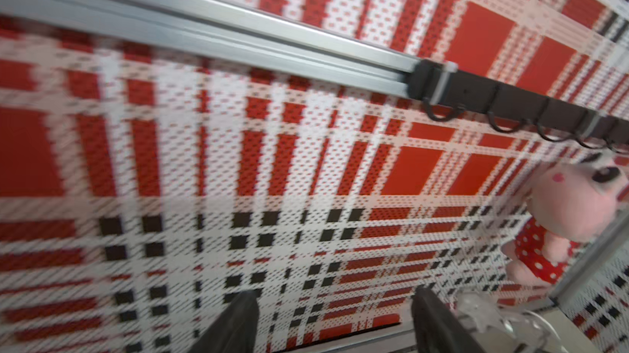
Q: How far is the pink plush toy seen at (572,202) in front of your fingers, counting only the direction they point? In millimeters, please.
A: Approximately 214 mm.
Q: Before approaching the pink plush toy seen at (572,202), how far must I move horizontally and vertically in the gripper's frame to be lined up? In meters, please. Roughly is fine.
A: 0.31 m right, then 0.11 m down.
